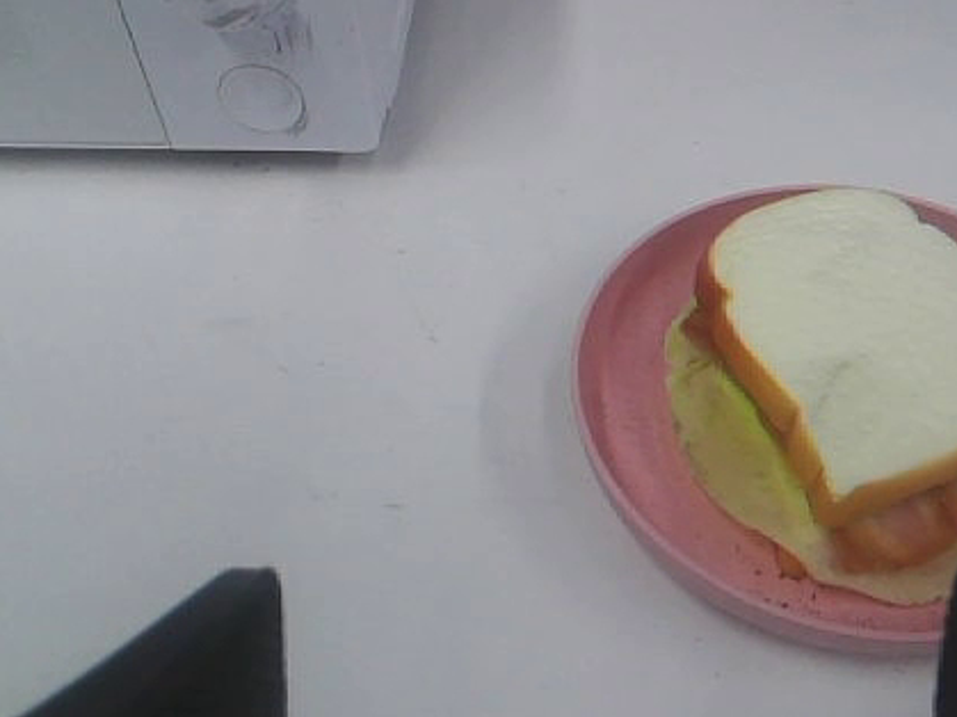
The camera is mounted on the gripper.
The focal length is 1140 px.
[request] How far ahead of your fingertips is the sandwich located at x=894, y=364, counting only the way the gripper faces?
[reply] approximately 10.4 in
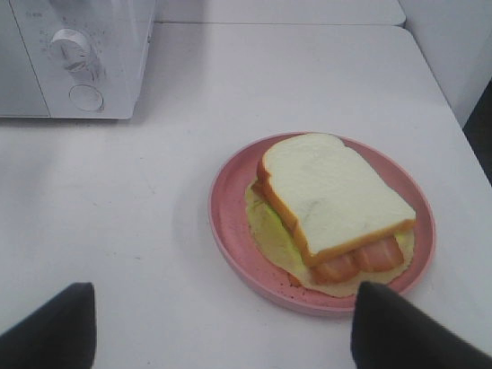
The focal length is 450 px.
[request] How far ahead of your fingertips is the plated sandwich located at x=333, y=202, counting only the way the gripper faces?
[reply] approximately 10.4 in
